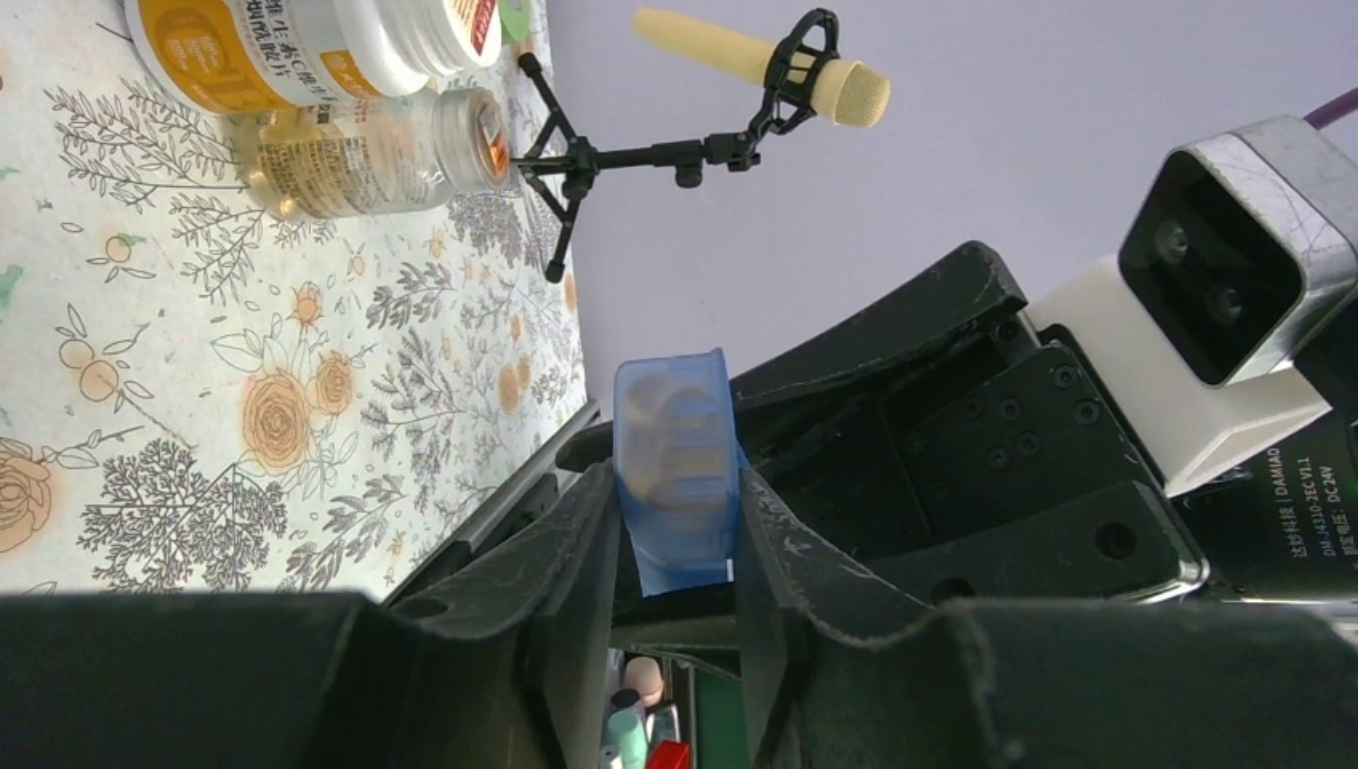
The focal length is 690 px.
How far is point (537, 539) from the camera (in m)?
0.10
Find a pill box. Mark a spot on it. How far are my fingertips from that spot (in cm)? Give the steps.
Where the fingertips would meet: at (672, 479), depth ≈ 14.9 cm
Pill box: at (676, 426), depth ≈ 13.4 cm
Forward = object depth - fingertip depth = 13.4 - 14.9 = -1.5 cm
Right of the fingertips ≈ 0.1 cm
Down from the fingertips ≈ -1.2 cm
Distance = √(forward² + right² + down²) = √((-1.5)² + 0.1² + (-1.2)²) = 1.9 cm
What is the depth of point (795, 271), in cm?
76.6
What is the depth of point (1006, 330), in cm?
17.7
